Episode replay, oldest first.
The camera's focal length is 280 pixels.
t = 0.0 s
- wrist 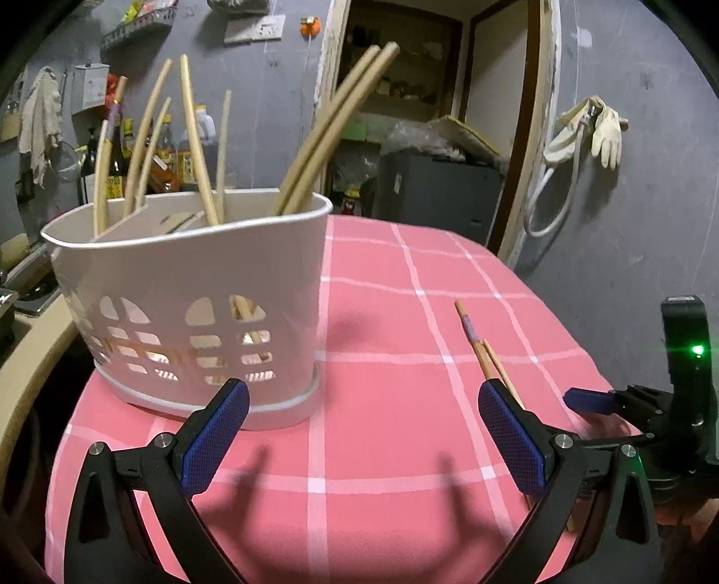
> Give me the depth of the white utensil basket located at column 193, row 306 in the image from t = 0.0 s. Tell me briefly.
Its depth is about 0.096m.
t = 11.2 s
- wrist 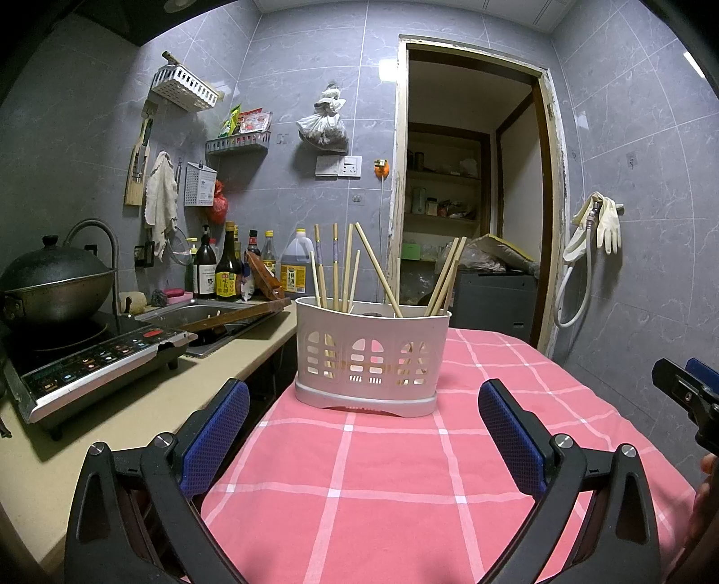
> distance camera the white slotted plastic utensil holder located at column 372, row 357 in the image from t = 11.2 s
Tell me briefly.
Somewhere near 0.305m.
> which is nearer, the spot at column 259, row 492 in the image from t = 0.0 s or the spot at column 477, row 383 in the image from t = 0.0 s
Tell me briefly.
That would be the spot at column 259, row 492 in the image from t = 0.0 s.
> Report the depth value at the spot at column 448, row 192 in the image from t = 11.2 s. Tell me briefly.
I'd estimate 2.143m.
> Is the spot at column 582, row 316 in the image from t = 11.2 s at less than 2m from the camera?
yes
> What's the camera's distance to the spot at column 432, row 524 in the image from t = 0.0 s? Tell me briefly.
Its depth is about 0.110m.
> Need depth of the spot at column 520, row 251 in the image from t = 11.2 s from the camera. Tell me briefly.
Around 1.322m.
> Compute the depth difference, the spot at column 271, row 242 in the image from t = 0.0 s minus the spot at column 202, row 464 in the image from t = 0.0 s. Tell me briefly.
0.030m behind.
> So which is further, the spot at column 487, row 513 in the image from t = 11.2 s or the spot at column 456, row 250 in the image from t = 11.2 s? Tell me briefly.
The spot at column 456, row 250 in the image from t = 11.2 s lies farther out.
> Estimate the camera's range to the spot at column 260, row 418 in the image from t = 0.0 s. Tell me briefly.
Depth: 0.145m.
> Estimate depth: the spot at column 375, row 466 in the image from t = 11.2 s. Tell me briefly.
Its depth is about 0.224m.
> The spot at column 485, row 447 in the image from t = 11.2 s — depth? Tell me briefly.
0.247m from the camera.
